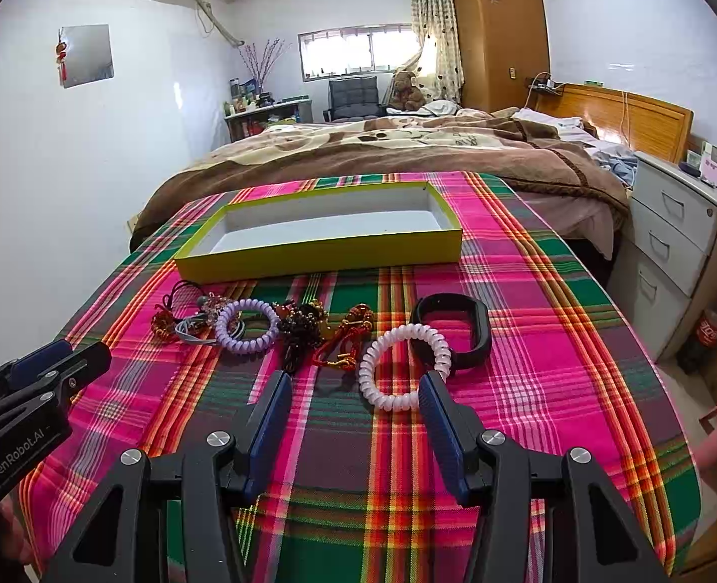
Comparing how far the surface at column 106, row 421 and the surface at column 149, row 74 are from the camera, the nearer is the surface at column 106, row 421.
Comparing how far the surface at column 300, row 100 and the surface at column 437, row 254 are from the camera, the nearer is the surface at column 437, row 254.
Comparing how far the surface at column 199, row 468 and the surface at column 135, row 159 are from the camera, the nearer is the surface at column 199, row 468.
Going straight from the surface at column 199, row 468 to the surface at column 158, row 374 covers 17.6 centimetres.
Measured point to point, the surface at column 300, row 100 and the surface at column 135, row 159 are 162.2 centimetres apart.
